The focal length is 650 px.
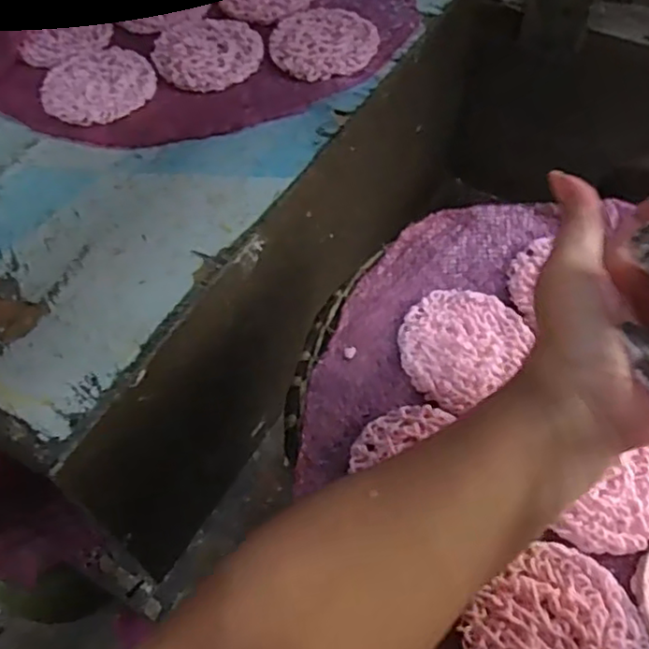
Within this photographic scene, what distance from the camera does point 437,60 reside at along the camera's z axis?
1.750 ft

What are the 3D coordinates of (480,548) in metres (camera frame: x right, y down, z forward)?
(0.058, 0.084, 0.243)

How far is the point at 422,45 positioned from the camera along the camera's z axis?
49.9cm

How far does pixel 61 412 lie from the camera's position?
1.062 ft

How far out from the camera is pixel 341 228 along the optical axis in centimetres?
51.5

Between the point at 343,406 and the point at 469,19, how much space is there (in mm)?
399

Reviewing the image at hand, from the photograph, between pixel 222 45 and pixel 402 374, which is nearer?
pixel 402 374

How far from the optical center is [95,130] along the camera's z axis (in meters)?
0.443

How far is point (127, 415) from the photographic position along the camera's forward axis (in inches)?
13.51

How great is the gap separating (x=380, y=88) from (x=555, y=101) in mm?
249

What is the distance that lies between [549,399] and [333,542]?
109 millimetres

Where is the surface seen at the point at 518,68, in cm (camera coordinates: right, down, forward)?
(18.8, -24.8, 63.0)

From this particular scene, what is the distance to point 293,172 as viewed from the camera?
0.413 metres

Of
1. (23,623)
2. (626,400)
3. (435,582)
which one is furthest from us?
(23,623)

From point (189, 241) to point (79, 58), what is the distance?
20.0 cm

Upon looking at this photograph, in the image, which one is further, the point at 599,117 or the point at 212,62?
the point at 599,117

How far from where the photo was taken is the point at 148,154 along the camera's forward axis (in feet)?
1.413

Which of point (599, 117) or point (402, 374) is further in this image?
point (599, 117)

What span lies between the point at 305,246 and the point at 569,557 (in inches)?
10.43

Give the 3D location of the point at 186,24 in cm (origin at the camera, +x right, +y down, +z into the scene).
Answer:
(-10.6, -23.0, 50.0)

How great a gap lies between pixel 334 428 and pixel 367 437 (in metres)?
0.018

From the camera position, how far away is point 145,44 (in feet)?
1.598

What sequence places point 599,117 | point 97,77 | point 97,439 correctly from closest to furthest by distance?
point 97,439 → point 97,77 → point 599,117
